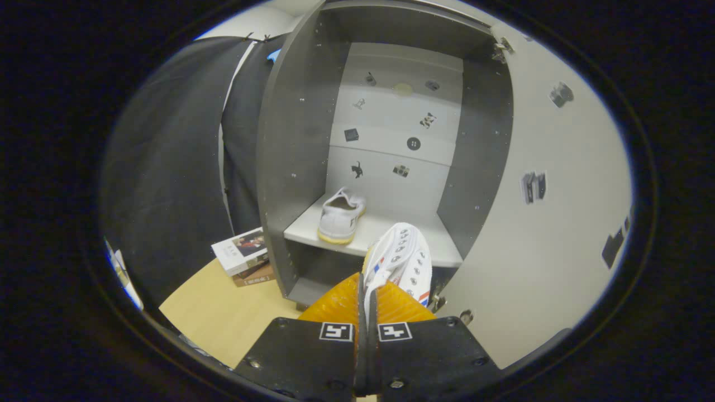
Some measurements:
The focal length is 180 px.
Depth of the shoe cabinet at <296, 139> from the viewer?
31.2 centimeters
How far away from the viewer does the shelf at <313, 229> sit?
34.7 centimeters
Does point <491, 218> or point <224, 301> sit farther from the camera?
point <224, 301>
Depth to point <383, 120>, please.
44.9 centimeters
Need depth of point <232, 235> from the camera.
88.6 centimeters
